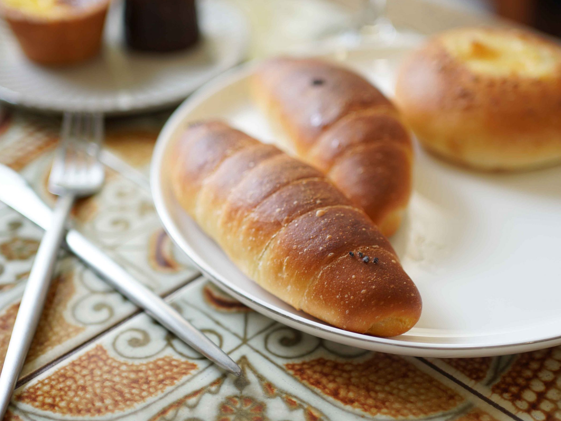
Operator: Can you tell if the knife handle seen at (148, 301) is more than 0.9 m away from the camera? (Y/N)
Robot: N
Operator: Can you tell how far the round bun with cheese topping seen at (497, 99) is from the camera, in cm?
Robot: 45.5 cm
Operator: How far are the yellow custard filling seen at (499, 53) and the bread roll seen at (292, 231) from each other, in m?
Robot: 0.180 m
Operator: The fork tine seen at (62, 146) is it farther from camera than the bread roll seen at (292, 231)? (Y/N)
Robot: Y
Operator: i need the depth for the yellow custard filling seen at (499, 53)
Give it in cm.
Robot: 48.8 cm
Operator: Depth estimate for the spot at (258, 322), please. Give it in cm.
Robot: 39.2 cm
